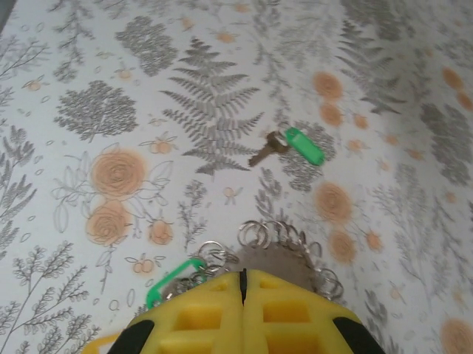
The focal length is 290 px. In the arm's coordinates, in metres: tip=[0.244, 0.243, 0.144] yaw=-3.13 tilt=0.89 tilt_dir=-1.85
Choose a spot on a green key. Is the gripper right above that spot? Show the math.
Green key: pixel (296, 138)
Where the gripper would land: (180, 294)
Error right in the image ≈ 0.107 m
Error up in the image ≈ 0.145 m
Image right, in the arm's axes = (cos(yaw), sin(yaw)) = (cos(-3.13), sin(-3.13)) = (-1.000, -0.012)
Image up, in the arm's axes = (-sin(yaw), cos(yaw)) = (0.012, -1.000)
Move = error right × image right + error up × image up = 0.107 × (-1.000, -0.012) + 0.145 × (0.012, -1.000) = (-0.105, -0.146) m
Target = tip + move = (0.244, 0.243) + (-0.105, -0.146) = (0.139, 0.097) m
Length of the move = √((-0.105)² + (-0.146)²) = 0.180 m
Lined up (within 0.02 m)? 0.180 ≥ 0.02, so no
